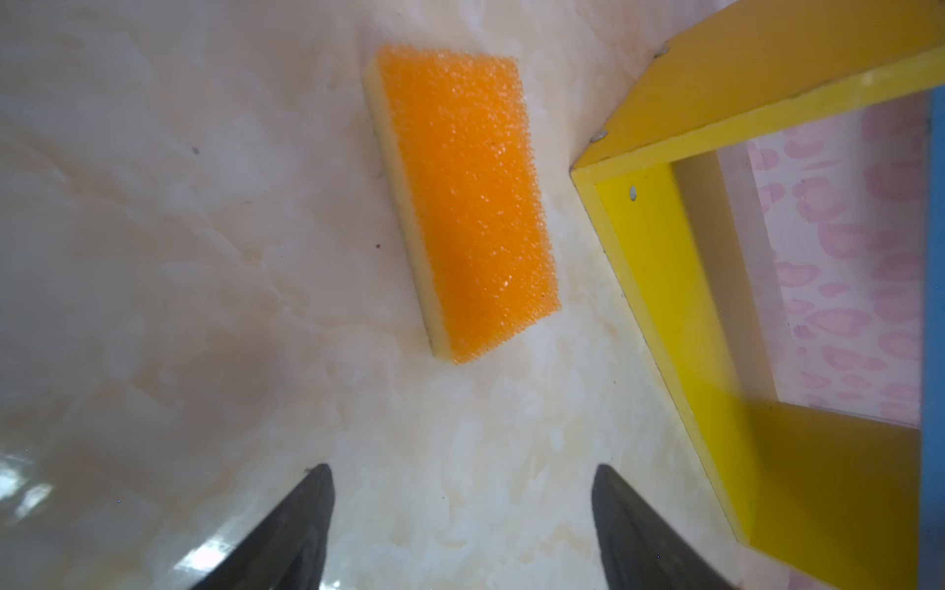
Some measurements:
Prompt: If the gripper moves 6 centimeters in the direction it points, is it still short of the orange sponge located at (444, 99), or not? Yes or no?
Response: Yes

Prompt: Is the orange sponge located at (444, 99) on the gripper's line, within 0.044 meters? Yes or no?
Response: No

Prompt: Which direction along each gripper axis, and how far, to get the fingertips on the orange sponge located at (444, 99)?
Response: 0.4 centimeters left, 9.4 centimeters up, 8.7 centimeters forward

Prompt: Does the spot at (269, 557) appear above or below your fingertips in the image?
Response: Below

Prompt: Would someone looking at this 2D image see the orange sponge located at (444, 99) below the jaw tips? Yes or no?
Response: No

